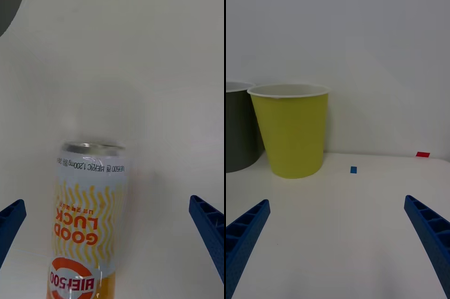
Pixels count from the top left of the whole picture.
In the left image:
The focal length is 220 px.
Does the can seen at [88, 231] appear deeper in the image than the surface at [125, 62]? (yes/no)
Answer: No
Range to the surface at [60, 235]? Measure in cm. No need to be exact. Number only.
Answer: 15
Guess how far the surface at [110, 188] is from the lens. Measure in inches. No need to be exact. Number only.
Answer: 6
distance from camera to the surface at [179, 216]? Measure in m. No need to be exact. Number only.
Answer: 0.18
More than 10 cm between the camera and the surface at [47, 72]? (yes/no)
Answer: Yes
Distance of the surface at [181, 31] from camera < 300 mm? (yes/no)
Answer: Yes
